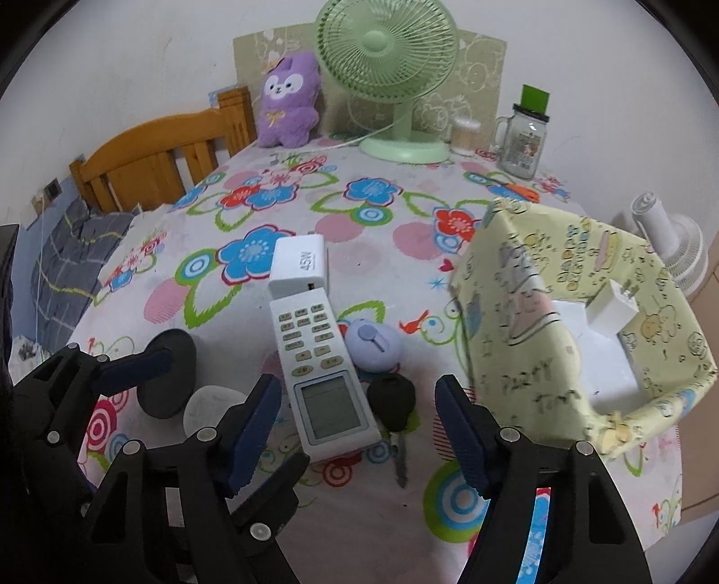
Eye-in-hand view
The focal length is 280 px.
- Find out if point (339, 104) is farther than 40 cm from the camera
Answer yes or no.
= yes
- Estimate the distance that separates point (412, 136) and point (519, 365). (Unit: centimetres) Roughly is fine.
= 50
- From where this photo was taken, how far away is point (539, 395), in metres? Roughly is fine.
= 0.09
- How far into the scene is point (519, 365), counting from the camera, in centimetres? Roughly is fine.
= 11
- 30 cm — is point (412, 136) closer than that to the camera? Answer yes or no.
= no
